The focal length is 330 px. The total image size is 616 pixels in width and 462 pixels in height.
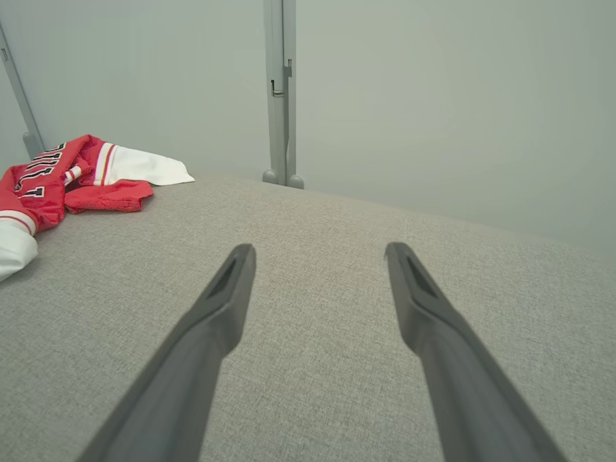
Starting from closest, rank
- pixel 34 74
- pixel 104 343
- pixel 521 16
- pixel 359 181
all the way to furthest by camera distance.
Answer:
pixel 104 343
pixel 521 16
pixel 359 181
pixel 34 74

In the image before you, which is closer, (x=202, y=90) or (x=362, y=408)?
(x=362, y=408)

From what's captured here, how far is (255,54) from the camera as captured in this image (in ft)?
2.235

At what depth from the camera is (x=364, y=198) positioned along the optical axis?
0.735 m

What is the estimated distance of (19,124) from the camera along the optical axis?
102.5cm

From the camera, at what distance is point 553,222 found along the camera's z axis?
23.78 inches

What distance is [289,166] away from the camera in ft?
2.565

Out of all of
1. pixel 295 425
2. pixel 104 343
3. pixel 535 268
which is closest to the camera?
pixel 295 425

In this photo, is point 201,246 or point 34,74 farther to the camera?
point 34,74

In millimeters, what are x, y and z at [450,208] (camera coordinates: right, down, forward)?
(287, -45, 670)

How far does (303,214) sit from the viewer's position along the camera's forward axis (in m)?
0.376

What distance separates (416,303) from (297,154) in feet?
2.311

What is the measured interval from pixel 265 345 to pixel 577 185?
61.6 cm

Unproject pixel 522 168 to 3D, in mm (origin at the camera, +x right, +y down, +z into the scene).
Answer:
(380, -111, 585)

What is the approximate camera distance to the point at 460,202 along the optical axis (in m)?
0.657

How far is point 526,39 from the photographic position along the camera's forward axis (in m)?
0.501

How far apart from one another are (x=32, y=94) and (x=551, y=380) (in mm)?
1382

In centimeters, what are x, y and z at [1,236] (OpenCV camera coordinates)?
(-25.4, 0.4, 26.9)

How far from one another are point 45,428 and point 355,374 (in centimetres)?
18.0

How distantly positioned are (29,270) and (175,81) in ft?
2.074

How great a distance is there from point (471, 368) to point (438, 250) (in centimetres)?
27.6

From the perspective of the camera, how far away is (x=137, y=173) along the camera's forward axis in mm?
437

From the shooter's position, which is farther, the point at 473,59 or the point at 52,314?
the point at 473,59
